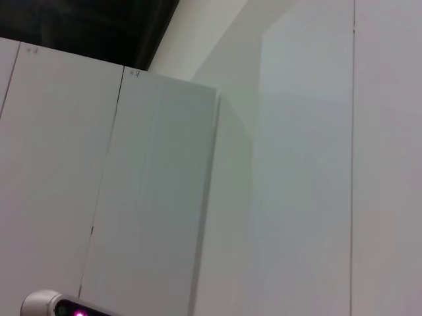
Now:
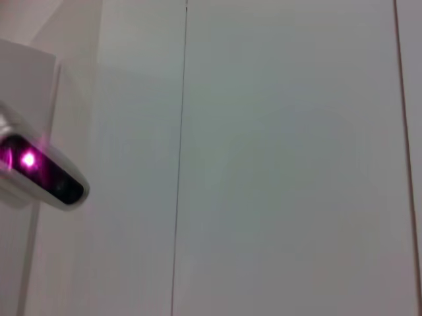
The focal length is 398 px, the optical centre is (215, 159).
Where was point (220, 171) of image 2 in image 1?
[403, 192]
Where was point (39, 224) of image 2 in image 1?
[208, 238]
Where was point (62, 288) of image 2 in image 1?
[234, 299]
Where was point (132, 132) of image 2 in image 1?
[299, 153]
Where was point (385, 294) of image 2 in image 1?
out of view
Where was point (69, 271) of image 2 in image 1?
[240, 284]
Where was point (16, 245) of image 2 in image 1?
[189, 256]
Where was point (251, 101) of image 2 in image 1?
out of view
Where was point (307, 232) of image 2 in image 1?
out of view
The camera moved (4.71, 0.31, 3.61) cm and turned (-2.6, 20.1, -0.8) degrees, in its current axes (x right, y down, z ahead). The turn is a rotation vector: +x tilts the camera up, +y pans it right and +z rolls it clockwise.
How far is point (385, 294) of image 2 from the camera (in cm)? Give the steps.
Same point in image 1: out of view, so can't triangulate
Estimated depth ≈ 40.3 cm
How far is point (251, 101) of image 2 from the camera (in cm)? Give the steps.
Same point in image 1: out of view, so can't triangulate
Estimated depth ≈ 59.2 cm
